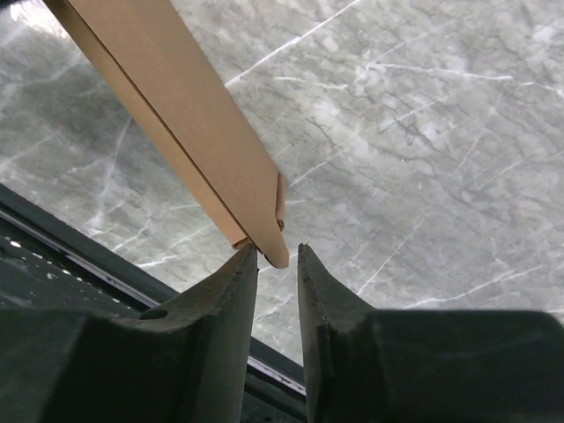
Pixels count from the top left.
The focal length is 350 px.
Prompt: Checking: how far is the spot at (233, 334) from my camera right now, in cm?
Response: About 9.9 cm

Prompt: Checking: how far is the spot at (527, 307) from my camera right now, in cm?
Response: About 28.6 cm

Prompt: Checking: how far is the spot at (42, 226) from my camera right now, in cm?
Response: About 24.7 cm

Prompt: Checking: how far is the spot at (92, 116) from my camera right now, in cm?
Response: About 21.9 cm

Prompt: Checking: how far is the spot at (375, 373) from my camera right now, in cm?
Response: About 3.5 cm

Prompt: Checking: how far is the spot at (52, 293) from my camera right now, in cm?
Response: About 26.3 cm

